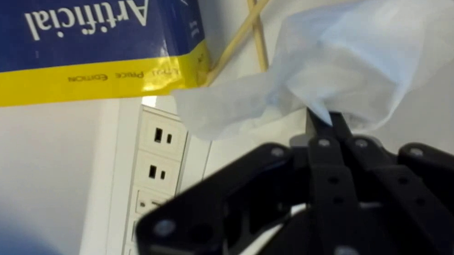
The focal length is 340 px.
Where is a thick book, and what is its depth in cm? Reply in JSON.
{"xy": [84, 26], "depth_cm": 19.6}
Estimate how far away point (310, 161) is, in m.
0.114
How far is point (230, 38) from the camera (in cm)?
24.0
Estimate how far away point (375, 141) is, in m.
0.130
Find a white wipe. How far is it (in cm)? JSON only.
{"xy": [362, 50], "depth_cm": 15.0}
